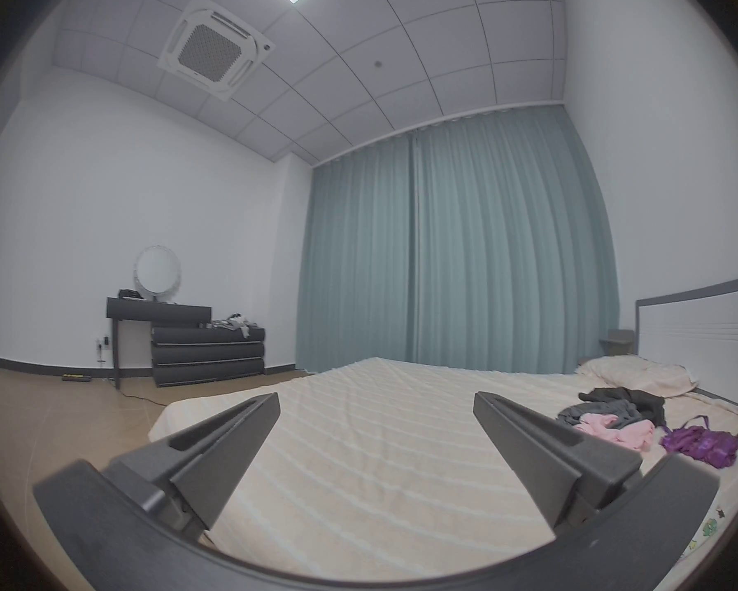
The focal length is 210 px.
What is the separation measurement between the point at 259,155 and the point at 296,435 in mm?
3413

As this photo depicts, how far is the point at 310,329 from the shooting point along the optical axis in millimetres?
2537

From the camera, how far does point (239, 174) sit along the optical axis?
231.6 centimetres

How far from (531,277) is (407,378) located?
1.250 metres

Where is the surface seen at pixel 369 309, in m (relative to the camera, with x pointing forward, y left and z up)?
(2.129, 0.001, -0.141)

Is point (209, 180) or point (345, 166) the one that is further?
point (345, 166)

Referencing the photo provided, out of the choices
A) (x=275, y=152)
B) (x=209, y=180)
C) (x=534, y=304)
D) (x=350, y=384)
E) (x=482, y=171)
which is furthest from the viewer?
(x=275, y=152)

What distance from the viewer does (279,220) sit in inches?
97.12

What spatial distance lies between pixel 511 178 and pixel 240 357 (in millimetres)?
3202

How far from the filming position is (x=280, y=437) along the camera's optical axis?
508mm

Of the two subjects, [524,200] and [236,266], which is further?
[236,266]

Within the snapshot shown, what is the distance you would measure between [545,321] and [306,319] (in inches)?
97.24

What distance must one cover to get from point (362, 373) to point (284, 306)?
164.8 cm

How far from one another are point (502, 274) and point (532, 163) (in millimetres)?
1102

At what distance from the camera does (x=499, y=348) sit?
149.5 centimetres

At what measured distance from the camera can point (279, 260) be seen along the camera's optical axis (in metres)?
2.485

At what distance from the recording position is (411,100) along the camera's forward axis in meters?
1.688

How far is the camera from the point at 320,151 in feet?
8.482

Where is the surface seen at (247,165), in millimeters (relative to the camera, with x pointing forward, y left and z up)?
(2397, 1664, 1751)

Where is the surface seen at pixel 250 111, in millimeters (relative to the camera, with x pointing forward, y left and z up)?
(1757, 1367, 2080)

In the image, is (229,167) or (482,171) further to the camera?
(229,167)

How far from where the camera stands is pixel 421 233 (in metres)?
1.933

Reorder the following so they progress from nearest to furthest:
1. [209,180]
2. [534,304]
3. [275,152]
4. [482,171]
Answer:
[534,304]
[482,171]
[209,180]
[275,152]
